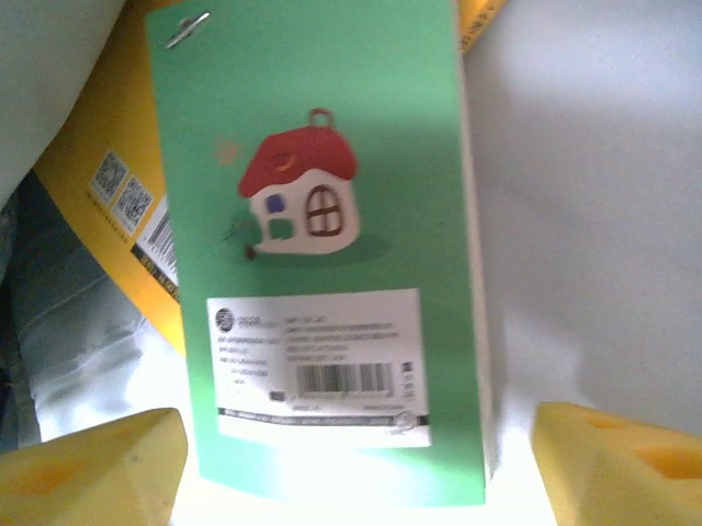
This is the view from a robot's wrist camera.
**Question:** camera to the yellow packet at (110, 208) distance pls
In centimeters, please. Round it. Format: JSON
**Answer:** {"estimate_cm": 16}

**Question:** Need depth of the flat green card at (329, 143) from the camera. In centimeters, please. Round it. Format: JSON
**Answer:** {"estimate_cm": 11}

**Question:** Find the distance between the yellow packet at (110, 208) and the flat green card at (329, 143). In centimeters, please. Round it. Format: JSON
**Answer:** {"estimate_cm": 10}

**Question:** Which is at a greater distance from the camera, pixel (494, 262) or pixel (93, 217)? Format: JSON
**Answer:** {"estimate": "pixel (93, 217)"}

